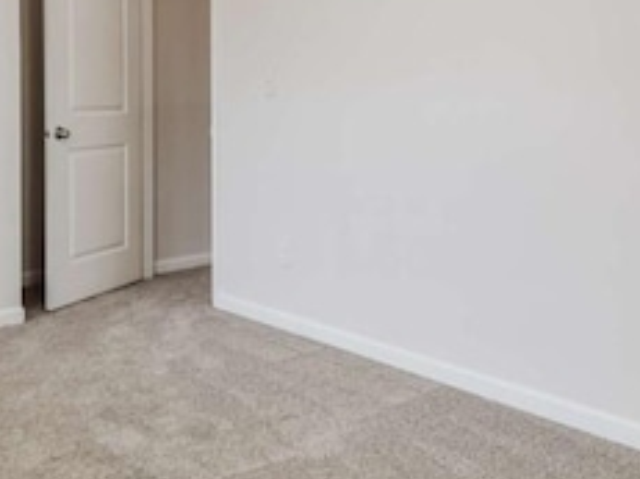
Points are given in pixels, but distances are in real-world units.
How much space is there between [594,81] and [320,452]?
1427 mm

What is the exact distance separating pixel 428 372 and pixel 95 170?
2.05 metres

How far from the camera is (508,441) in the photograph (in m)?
2.67

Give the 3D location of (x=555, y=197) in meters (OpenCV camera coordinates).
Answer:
(0.77, -0.15, 2.72)

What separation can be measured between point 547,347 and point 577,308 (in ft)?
0.61

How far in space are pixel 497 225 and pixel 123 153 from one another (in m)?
2.27

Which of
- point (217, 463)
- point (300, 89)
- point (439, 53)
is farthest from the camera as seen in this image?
point (300, 89)

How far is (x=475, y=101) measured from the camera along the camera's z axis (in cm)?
288

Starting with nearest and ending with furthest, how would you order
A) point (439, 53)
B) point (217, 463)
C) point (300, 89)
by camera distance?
point (217, 463) < point (439, 53) < point (300, 89)

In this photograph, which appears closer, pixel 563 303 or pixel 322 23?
pixel 563 303

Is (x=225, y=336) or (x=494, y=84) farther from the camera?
(x=225, y=336)

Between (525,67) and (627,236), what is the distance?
0.64m

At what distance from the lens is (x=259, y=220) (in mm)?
3850

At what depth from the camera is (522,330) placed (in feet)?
9.50

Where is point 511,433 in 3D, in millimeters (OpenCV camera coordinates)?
(594, 591, 2727)

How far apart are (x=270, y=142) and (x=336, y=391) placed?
4.08 feet

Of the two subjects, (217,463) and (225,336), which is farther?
(225,336)

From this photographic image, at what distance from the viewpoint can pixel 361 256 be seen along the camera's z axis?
340 cm

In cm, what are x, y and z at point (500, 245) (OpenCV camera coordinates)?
(62, 0, 290)

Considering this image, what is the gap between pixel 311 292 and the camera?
3.65 metres

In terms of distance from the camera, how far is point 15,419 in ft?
8.95

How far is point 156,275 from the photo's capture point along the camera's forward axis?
477 centimetres

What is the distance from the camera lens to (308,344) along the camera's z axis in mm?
3580
